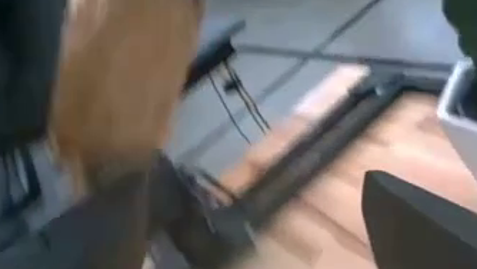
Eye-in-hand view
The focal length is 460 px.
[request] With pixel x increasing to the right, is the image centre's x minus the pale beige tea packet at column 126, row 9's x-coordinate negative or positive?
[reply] Positive
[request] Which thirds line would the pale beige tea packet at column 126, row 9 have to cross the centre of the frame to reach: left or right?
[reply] Right
